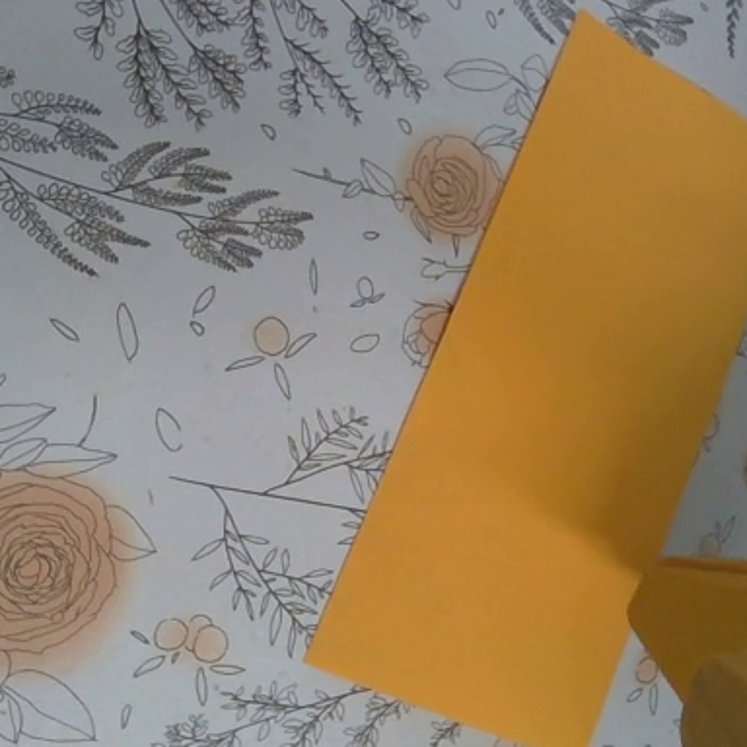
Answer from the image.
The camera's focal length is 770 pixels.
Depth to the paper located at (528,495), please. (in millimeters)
223 millimeters.

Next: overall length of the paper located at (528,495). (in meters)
0.205 meters.

